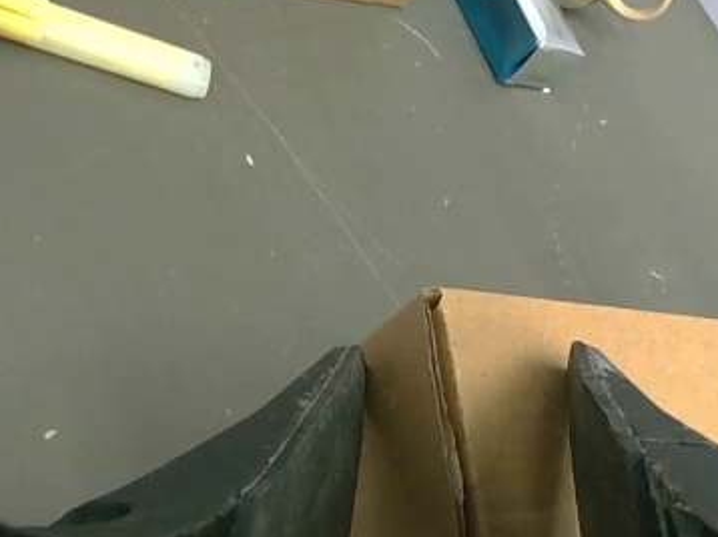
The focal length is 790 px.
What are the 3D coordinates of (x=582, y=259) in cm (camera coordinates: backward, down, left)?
(-46.6, -0.6, -13.6)

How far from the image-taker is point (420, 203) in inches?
16.72

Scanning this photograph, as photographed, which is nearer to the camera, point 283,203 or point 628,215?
point 283,203

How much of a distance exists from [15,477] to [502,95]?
37.3 centimetres

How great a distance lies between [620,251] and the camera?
49.0cm

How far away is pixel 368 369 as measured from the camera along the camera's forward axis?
0.515ft

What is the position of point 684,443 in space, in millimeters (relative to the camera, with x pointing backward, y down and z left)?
(-92, 22, -40)

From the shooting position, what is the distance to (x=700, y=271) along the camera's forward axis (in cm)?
52.2

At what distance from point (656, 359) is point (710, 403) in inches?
0.69

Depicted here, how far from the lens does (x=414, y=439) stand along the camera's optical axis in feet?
0.464

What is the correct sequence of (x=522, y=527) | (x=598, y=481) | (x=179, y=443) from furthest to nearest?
(x=179, y=443) > (x=522, y=527) > (x=598, y=481)

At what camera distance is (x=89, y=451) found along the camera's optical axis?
0.925ft

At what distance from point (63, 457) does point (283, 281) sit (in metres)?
0.119

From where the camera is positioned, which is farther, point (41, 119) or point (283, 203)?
point (283, 203)

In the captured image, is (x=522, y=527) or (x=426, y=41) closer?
(x=522, y=527)

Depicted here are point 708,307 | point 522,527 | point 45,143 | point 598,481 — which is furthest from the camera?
point 708,307

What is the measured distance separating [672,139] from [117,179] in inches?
17.31

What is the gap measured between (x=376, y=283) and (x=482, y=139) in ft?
0.489

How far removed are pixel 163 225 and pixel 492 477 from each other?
0.243 m

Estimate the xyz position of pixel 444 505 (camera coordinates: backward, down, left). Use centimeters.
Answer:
(-13.2, 4.0, -1.5)

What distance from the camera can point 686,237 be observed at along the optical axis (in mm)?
536

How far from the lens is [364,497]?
156 mm

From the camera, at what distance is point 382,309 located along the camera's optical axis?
0.374 m
